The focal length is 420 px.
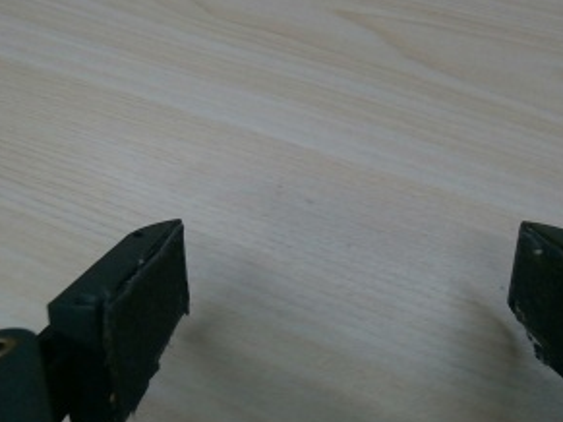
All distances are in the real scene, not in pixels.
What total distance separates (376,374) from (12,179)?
12.5cm

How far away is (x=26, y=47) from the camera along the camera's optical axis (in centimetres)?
17.2

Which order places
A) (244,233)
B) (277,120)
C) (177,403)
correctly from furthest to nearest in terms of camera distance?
(277,120), (244,233), (177,403)

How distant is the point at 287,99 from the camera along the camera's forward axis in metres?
0.150

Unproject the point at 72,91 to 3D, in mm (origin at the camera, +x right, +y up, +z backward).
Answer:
(-75, 43, -158)

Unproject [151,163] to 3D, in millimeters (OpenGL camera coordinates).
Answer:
(-41, 15, -139)

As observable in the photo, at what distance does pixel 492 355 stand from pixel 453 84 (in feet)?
0.314

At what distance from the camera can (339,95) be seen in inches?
5.88

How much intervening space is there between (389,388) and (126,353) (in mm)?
64

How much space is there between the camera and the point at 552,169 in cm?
12.8

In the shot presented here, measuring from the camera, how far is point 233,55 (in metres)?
0.163

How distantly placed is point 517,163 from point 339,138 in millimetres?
58

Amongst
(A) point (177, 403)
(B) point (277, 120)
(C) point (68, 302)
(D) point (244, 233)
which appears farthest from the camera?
(B) point (277, 120)

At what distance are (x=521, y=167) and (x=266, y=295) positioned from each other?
9.0cm

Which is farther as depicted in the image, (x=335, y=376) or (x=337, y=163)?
(x=337, y=163)

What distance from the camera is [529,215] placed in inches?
4.75

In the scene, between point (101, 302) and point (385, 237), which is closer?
point (101, 302)

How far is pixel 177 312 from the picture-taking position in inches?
3.46

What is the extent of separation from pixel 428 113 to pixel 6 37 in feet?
0.550

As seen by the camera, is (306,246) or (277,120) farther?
(277,120)

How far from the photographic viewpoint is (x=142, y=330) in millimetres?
73

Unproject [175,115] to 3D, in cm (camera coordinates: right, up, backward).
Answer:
(-3.7, 3.3, -14.9)

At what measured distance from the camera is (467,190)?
0.126 m
